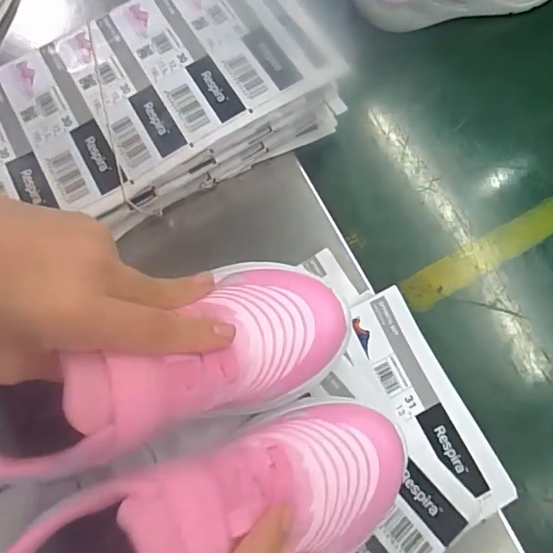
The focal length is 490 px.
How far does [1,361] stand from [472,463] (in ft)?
0.841

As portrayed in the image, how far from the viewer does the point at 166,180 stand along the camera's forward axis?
12.23 inches

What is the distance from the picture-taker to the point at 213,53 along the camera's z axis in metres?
0.322

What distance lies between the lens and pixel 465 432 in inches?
11.90

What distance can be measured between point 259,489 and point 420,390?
12.2cm

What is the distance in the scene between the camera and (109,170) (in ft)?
1.018

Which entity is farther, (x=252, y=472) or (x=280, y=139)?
(x=280, y=139)

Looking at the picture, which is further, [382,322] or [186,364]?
[382,322]

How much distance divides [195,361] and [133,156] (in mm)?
144

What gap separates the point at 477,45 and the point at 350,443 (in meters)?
0.383

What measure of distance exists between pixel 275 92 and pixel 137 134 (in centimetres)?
9.3

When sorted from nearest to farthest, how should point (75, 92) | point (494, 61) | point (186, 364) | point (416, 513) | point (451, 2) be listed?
1. point (186, 364)
2. point (416, 513)
3. point (75, 92)
4. point (451, 2)
5. point (494, 61)

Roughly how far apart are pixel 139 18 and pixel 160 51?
0.114ft

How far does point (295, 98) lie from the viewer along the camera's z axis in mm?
309

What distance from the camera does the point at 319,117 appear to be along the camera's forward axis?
0.341 meters

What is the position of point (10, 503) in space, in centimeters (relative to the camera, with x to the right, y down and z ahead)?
(-15.0, 12.7, 30.6)

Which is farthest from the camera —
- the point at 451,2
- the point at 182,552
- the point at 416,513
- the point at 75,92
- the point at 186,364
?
the point at 451,2

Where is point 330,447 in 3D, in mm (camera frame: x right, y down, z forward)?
(29, 87, 262)

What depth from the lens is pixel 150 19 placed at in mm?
335

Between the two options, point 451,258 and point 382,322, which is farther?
point 451,258

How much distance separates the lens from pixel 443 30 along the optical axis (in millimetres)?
430

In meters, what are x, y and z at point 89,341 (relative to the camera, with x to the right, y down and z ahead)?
(-0.076, 0.025, 0.212)

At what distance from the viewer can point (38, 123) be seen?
323 millimetres
